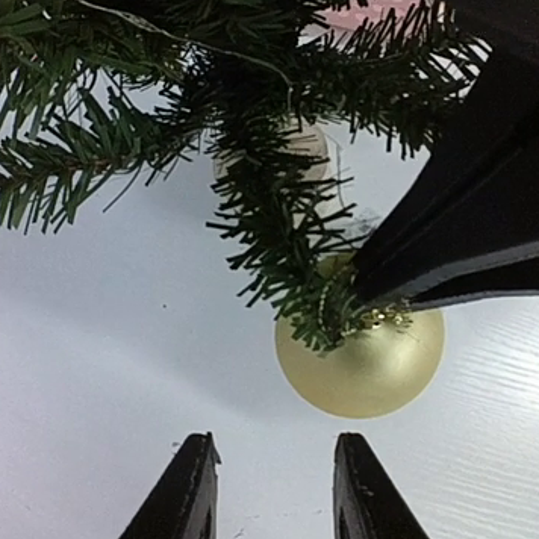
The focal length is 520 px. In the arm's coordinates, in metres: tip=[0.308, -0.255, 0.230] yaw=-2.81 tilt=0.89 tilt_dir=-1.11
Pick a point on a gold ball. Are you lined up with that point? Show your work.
Gold ball: at (385, 364)
Spot straight below the gripper: (338, 433)
Error right in the image ≈ 0.024 m
Error up in the image ≈ 0.023 m
Image right, in the arm's axes = (cos(yaw), sin(yaw)) = (cos(-2.81), sin(-2.81)) = (-0.946, -0.326)
Image up, in the arm's axes = (-sin(yaw), cos(yaw)) = (0.326, -0.946)
Move = error right × image right + error up × image up = 0.024 × (-0.946, -0.326) + 0.023 × (0.326, -0.946) = (-0.015, -0.030) m
Goal = tip + move = (0.308, -0.255) + (-0.015, -0.030) = (0.293, -0.285) m
Length of the move = √((-0.015)² + (-0.030)²) = 0.034 m
Lined up (within 0.02 m)? 0.034 ≥ 0.02, so no
